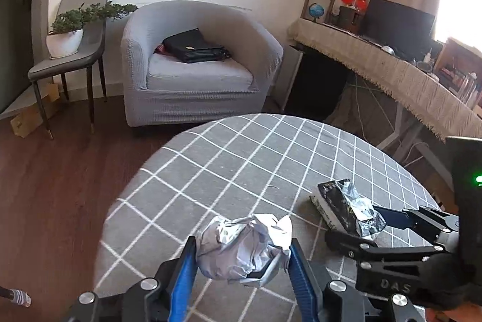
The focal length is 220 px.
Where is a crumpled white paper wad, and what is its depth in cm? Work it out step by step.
Location: (244, 250)
Edges: (241, 283), (246, 216)
Apparent span = sqrt((246 - 241)^2 + (283 - 216)^2) = 67 px
Real span: about 3.2 cm
Depth = focal length * real span / apparent span = 220 * 3.2 / 67 = 10.5 cm
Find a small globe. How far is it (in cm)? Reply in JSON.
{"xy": [316, 13], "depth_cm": 114.1}
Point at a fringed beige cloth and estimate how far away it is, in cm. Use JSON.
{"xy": [406, 74], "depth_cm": 64.3}
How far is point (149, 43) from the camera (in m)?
0.803
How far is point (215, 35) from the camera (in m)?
1.050
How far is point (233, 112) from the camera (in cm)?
103.5
